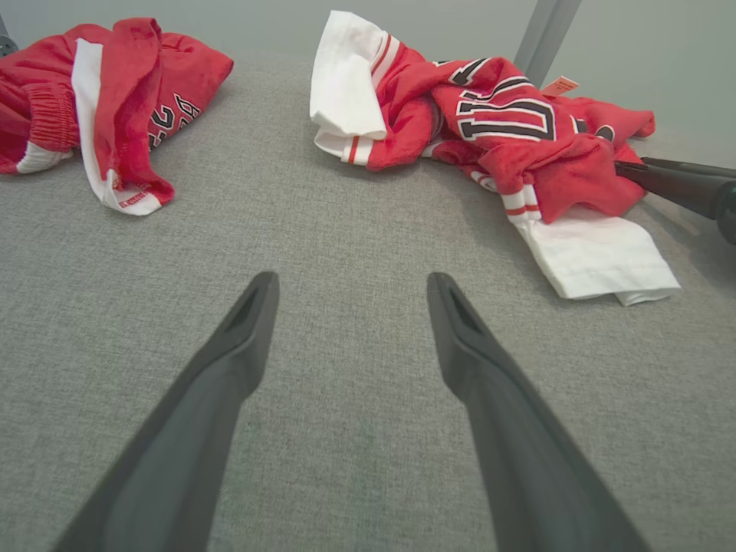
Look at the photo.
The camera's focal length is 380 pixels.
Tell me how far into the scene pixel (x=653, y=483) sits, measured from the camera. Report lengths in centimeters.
About 16.4 centimeters.
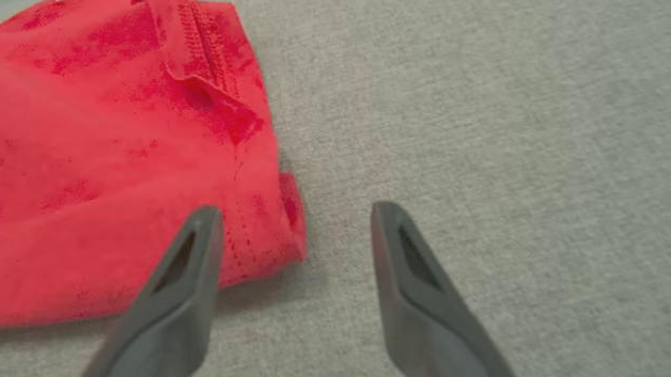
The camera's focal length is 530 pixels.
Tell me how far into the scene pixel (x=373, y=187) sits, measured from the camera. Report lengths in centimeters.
About 17.9 centimeters.
